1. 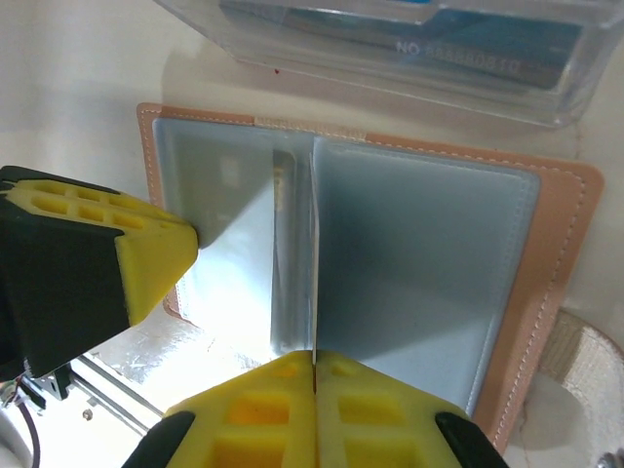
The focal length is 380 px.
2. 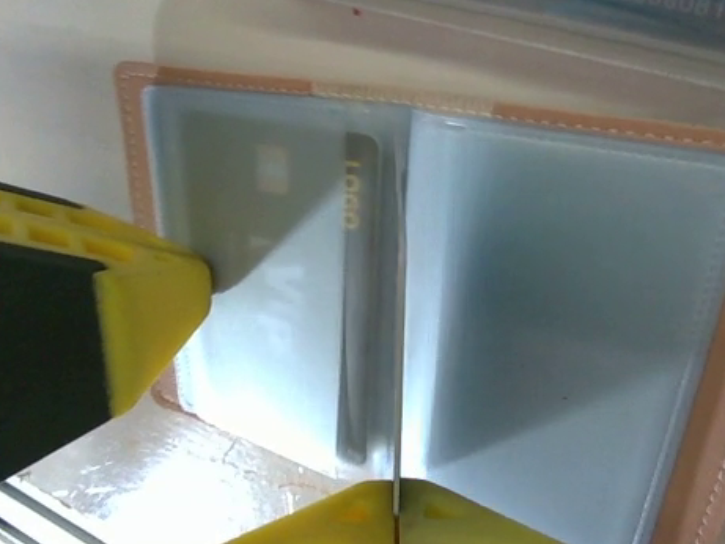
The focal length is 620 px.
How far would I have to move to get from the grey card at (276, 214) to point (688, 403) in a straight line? about 9.4 cm
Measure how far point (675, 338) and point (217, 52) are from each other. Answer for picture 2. about 11.9 cm
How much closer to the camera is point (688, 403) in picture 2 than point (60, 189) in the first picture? 3.3 cm
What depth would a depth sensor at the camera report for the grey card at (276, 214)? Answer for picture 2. about 14.4 cm
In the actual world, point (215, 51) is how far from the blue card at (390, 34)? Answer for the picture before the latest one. about 6.4 cm
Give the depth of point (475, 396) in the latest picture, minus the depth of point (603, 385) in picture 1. 2.9 cm
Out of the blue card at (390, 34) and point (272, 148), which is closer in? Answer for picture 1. the blue card at (390, 34)
